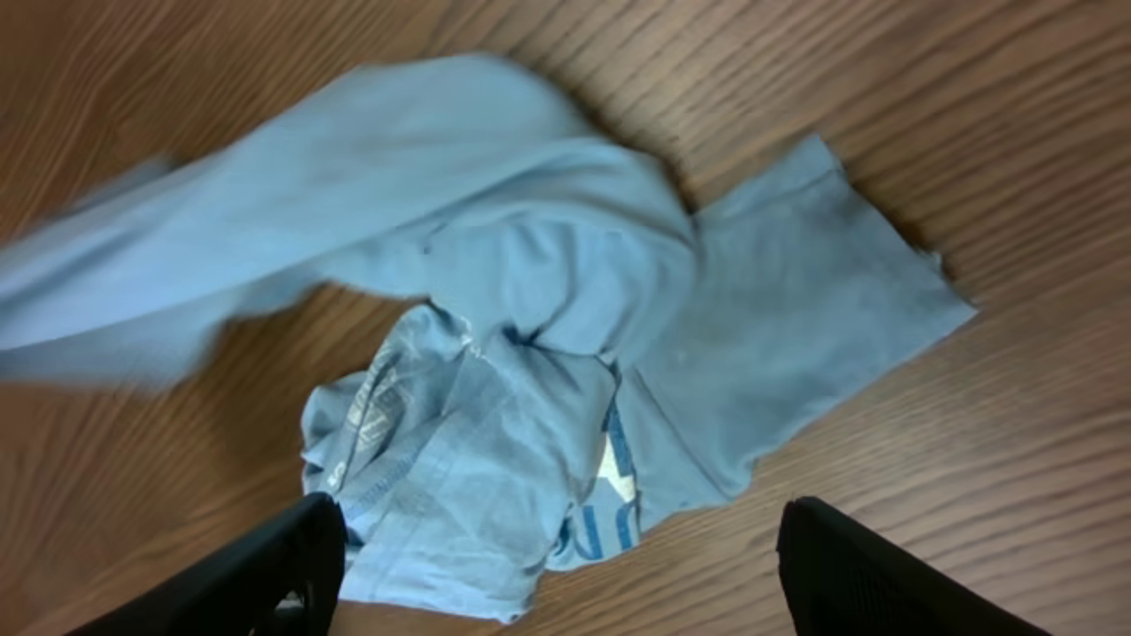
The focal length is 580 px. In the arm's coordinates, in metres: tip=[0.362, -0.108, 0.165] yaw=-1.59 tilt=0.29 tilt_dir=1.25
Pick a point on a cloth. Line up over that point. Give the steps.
Cloth: at (638, 336)
Spot straight below the gripper: (667, 279)
Error right in the image ≈ -0.010 m
Error up in the image ≈ -0.027 m
Image right, in the arm's axes = (cos(yaw), sin(yaw)) = (cos(-1.59), sin(-1.59)) = (-0.019, -1.000)
Image up, in the arm's axes = (-sin(yaw), cos(yaw)) = (1.000, -0.019)
Move = error right × image right + error up × image up = -0.010 × (-0.019, -1.000) + (-0.027) × (1.000, -0.019) = (-0.027, 0.011) m
Goal = tip + move = (0.362, -0.108) + (-0.027, 0.011) = (0.335, -0.097) m
Distance to move = √((-0.027)² + 0.011²) = 0.029 m
Already lined up (within 0.02 m)? 0.029 ≥ 0.02, so no
